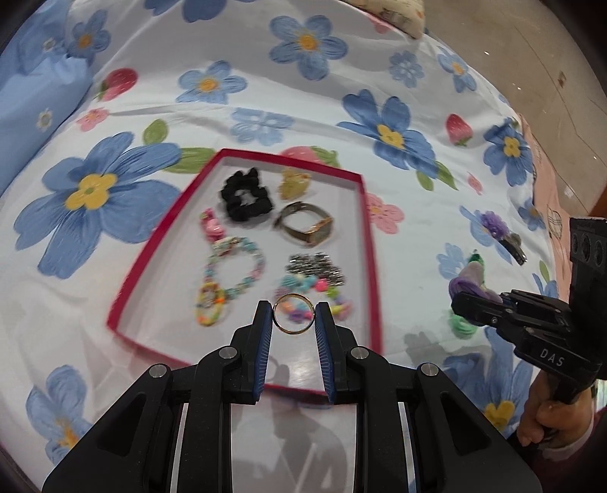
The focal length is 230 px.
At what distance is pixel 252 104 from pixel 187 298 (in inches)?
15.47

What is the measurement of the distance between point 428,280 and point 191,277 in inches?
10.38

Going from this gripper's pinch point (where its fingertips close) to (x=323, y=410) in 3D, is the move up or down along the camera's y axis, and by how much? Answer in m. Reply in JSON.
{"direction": "down", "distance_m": 0.078}

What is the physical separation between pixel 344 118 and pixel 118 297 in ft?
1.71

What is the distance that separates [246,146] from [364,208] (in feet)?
0.73

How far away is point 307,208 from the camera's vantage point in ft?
0.93

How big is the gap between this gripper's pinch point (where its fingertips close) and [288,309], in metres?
0.07

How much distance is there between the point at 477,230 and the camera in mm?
350

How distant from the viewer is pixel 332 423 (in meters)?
0.13

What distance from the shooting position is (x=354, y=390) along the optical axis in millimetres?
65

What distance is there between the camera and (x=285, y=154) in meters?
0.36

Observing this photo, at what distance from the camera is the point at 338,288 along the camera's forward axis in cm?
22.1

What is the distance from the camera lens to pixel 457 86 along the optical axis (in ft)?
1.42

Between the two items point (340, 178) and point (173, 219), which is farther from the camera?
point (340, 178)

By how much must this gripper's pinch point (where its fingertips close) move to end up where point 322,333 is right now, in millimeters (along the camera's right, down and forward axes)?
(13, 1, -36)

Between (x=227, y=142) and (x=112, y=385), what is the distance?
1.214 feet

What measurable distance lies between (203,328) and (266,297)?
62mm

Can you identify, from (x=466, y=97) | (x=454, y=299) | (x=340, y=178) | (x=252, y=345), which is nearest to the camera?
(x=252, y=345)

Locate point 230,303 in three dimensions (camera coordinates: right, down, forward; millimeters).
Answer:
(-54, 47, 193)

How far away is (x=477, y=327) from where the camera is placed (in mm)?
202

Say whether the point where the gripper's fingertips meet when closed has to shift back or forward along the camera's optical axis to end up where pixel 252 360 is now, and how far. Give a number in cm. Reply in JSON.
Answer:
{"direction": "back", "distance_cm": 5.4}

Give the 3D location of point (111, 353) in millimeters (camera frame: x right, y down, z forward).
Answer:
(-143, 82, 130)

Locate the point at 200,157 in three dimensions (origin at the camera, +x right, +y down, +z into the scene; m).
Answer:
(-0.138, -0.138, 0.311)

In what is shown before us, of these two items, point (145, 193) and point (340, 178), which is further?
point (340, 178)

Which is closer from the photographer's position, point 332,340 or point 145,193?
point 332,340

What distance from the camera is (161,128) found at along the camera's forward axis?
325 mm

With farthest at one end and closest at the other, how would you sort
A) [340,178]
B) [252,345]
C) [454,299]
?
[340,178]
[454,299]
[252,345]
